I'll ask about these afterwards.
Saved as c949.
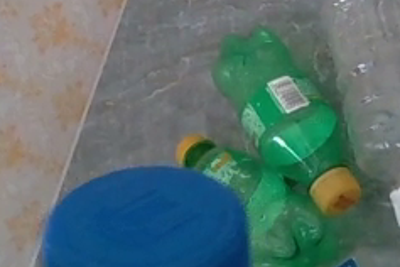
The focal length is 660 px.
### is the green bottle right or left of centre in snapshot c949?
right

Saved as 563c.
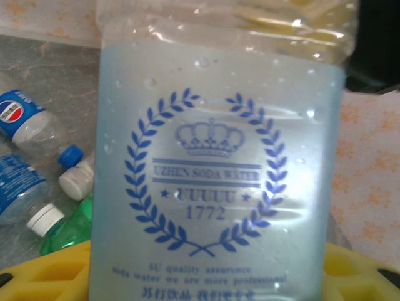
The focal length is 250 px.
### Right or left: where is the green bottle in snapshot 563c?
left

